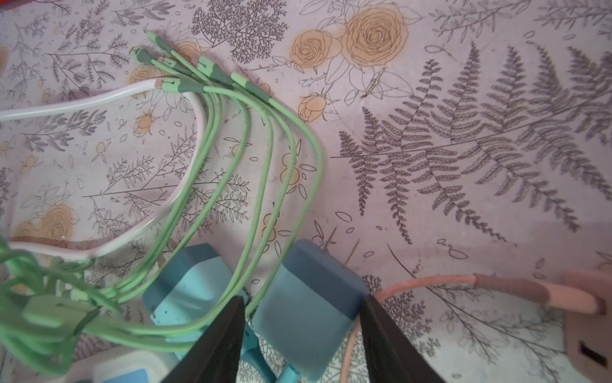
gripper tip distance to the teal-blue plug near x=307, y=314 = 5mm
